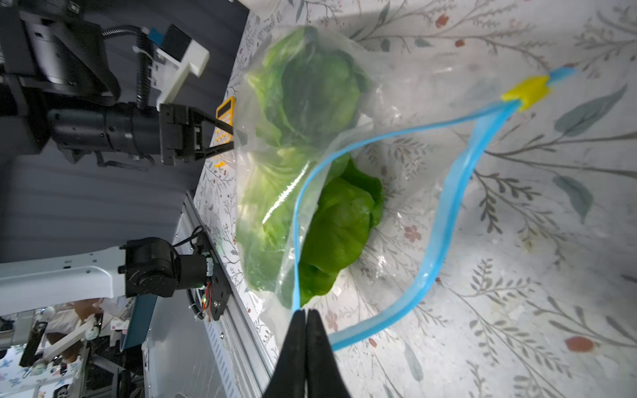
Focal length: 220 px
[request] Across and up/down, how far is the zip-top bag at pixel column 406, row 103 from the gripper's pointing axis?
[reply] right 9.3cm; up 6.5cm
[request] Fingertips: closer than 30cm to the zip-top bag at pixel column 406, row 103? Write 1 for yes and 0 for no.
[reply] 1
